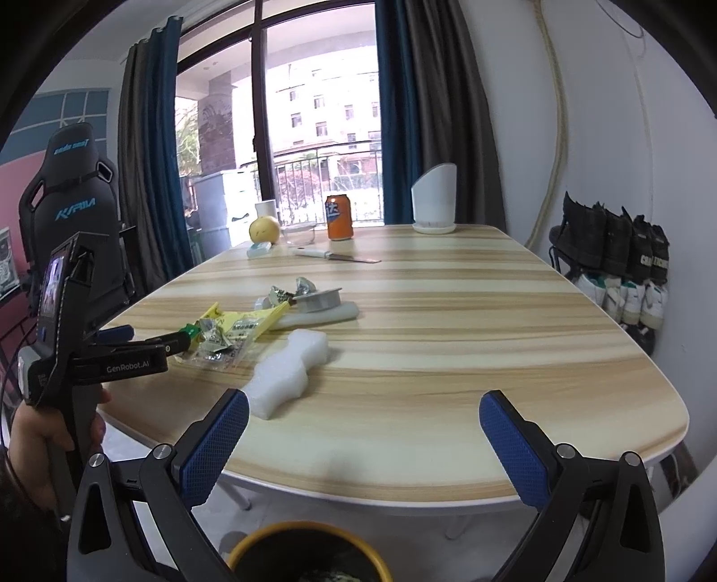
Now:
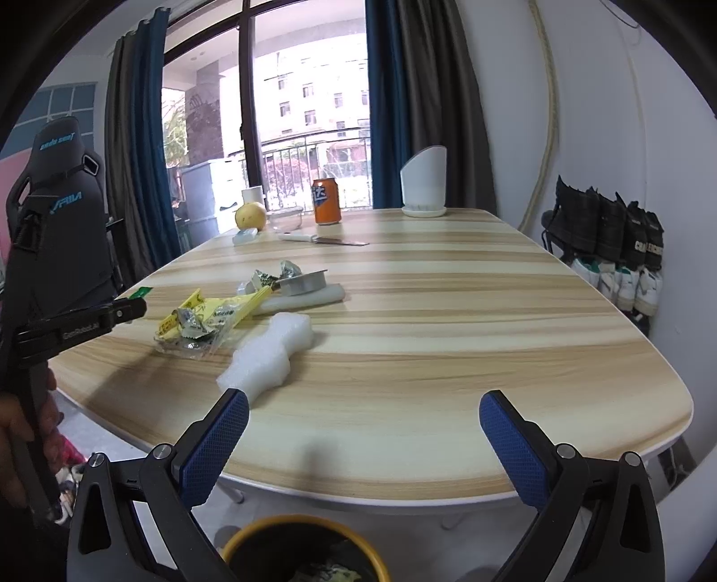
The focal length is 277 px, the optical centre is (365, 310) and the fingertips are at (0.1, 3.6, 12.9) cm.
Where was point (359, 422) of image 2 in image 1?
[373, 432]
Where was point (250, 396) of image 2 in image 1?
[270, 406]
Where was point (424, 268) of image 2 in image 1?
[434, 287]
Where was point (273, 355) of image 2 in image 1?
[292, 369]
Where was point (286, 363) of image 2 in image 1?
[304, 377]
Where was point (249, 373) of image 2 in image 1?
[270, 386]
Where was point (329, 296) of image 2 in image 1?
[344, 313]
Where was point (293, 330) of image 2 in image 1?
[311, 346]
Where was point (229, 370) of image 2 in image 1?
[251, 382]
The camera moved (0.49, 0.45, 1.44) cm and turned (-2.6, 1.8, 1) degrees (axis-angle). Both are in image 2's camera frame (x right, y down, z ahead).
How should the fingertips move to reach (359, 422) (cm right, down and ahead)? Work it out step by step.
Match in image 1: (373, 432)
Lens distortion: small
Without the rotation = (373, 432) rotated by (2.6, -1.8, -1) degrees = (366, 417)
Shift in x = 366 - 359 = 7 px, too small to triangulate
Depth by eye ≈ 14.5 cm
Right of the camera ≈ -0.3 cm
Down from the camera ≈ 6.2 cm
From the fingertips = (right, down, depth) - fingertips = (-0.3, 6.2, 14.5) - (0.1, 3.6, 12.9) = (-0.4, 2.6, 1.6) cm
Would closing now pinch that exact spot? no
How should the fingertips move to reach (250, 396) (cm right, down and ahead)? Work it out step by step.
Match in image 1: (270, 406)
Lens distortion: too large to triangulate
Depth by eye ≈ 15.6 cm
Right of the camera ≈ -7.1 cm
Down from the camera ≈ 5.4 cm
From the fingertips = (right, down, depth) - fingertips = (-7.1, 5.4, 15.6) - (0.1, 3.6, 12.9) = (-7.2, 1.8, 2.7) cm
Would closing now pinch that exact spot? no
